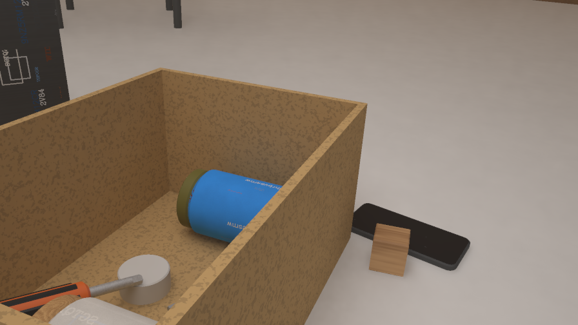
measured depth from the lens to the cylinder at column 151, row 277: 46 centimetres
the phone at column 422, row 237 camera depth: 58 centimetres
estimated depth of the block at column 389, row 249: 51 centimetres
